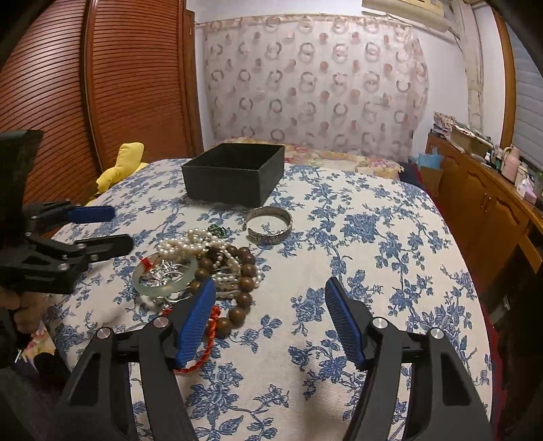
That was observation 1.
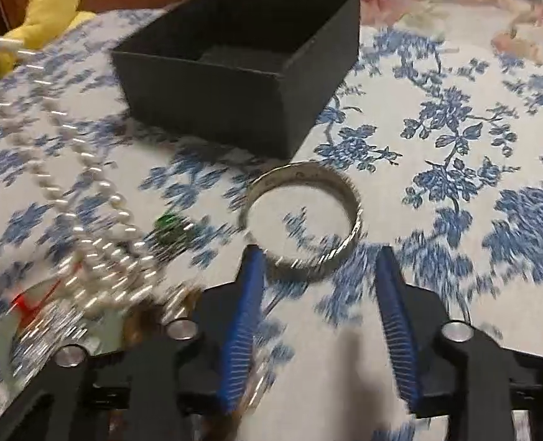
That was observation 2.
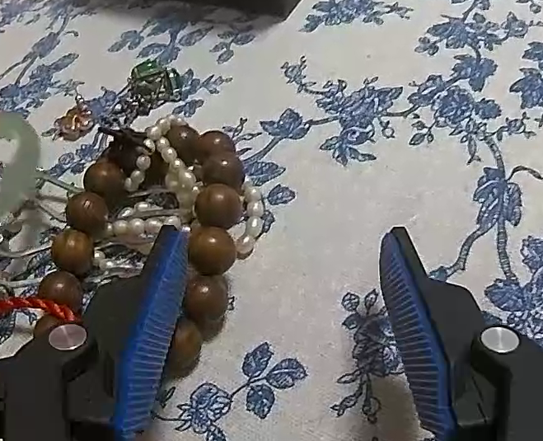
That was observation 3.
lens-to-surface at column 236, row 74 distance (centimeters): 20.8
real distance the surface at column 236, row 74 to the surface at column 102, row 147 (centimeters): 6.4
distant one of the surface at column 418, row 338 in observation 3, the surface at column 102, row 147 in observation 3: surface at column 102, row 147 in observation 3
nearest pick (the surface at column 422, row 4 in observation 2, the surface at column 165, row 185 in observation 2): surface at column 165, row 185 in observation 2
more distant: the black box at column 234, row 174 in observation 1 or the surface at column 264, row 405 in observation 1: black box at column 234, row 174 in observation 1
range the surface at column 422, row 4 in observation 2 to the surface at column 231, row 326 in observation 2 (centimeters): 115.1
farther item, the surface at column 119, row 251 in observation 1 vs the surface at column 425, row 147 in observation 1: surface at column 425, row 147 in observation 1
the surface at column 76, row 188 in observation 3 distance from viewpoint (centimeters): 17.0
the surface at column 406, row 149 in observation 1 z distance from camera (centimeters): 167.0
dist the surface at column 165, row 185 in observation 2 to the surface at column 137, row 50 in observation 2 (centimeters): 10.1
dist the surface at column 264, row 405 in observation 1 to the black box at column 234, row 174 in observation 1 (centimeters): 25.2
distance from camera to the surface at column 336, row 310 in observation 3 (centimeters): 14.2
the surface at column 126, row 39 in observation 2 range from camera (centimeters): 22.1
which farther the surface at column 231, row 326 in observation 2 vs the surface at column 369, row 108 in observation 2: surface at column 369, row 108 in observation 2
